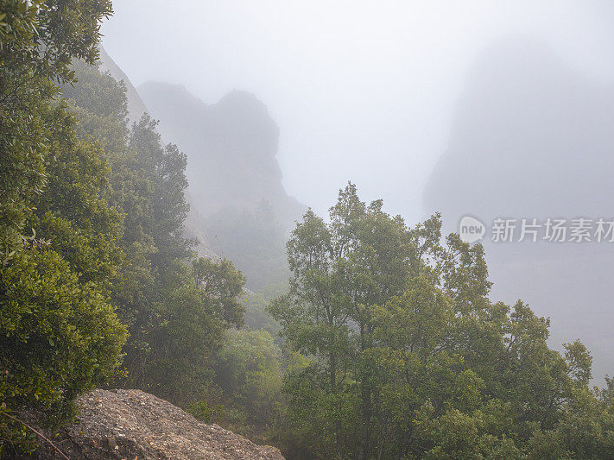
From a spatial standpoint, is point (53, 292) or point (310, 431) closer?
point (53, 292)

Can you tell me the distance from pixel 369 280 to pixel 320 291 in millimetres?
2743

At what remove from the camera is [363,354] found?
12912mm

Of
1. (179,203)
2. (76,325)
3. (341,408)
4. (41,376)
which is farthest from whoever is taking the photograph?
(179,203)

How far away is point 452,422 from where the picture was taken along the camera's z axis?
9388mm

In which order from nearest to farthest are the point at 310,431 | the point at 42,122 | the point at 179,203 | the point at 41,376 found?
the point at 41,376 → the point at 42,122 → the point at 310,431 → the point at 179,203

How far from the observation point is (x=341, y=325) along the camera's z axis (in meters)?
15.0

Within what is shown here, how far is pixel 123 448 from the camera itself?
740 centimetres

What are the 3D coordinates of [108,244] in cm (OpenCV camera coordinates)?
(-701, 53, 976)

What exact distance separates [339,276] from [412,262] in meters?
4.03

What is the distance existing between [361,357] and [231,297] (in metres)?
11.4

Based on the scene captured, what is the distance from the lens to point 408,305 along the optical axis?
471 inches

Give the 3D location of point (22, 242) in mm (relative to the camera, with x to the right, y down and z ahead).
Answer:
(-6810, 294, 6614)

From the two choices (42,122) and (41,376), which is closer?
(41,376)

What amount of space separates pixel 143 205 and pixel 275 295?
3475 centimetres

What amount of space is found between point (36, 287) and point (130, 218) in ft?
53.6

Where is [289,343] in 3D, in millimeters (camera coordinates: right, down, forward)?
(-900, 6076, 14712)

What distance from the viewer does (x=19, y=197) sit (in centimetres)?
633

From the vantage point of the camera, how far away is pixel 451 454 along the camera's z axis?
942 cm

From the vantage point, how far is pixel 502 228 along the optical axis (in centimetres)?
4592

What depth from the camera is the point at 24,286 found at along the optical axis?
544 centimetres

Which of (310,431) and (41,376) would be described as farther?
(310,431)

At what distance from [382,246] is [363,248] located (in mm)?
1140
